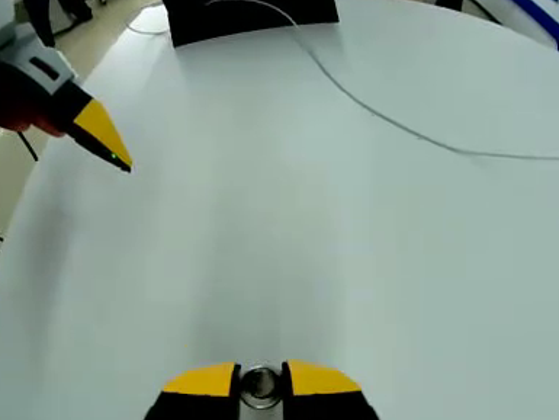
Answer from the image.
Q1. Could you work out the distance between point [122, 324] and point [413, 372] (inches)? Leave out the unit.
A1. 7.5

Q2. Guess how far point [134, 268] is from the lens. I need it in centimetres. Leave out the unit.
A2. 19.6

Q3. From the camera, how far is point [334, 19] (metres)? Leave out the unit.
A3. 0.362

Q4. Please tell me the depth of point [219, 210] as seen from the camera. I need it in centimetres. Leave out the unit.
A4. 21.9

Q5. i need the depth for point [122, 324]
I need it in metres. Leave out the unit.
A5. 0.175

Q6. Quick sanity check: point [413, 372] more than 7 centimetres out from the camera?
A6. yes

